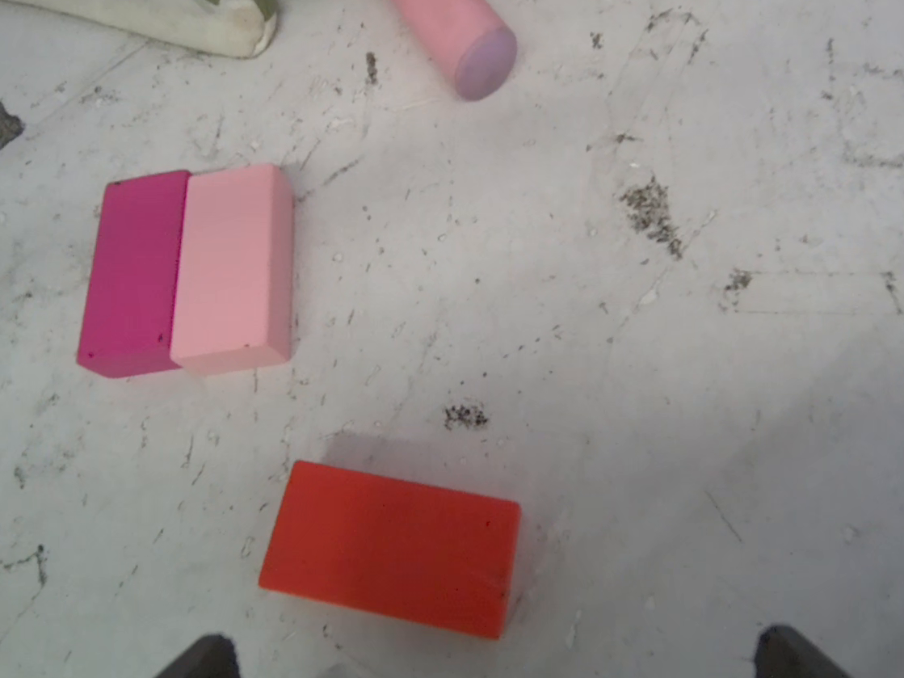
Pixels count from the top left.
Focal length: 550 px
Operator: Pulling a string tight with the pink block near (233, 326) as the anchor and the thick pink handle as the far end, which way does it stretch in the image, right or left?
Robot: right
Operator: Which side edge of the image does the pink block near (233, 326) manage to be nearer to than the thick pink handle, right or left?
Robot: left
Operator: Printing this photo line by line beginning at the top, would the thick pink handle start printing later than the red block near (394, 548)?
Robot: no
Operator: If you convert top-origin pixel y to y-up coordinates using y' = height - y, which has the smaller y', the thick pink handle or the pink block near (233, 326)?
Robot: the pink block
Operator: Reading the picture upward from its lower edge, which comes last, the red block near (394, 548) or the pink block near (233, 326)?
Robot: the pink block
